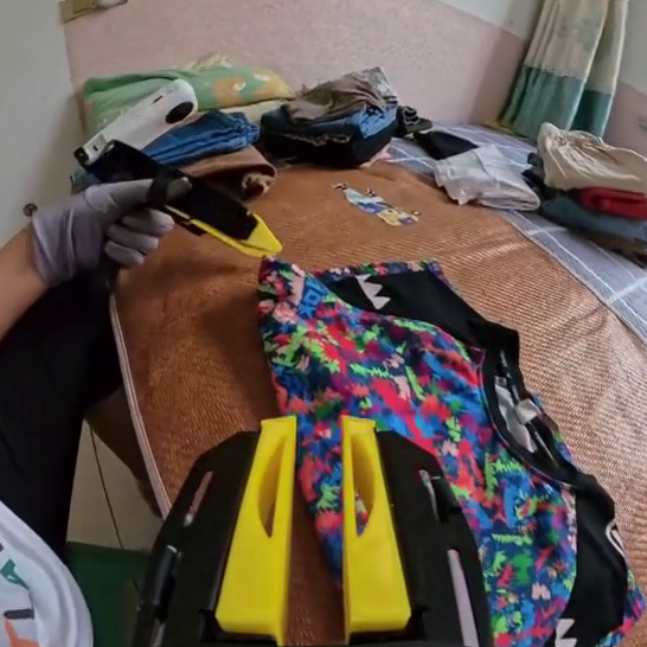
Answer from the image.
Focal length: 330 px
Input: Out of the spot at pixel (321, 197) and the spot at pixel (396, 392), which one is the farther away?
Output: the spot at pixel (321, 197)
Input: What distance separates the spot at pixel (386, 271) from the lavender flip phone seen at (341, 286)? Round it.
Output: I can't see the lavender flip phone here.
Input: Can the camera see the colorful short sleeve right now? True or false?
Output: True
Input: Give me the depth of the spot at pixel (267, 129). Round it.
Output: Close to 37 inches.
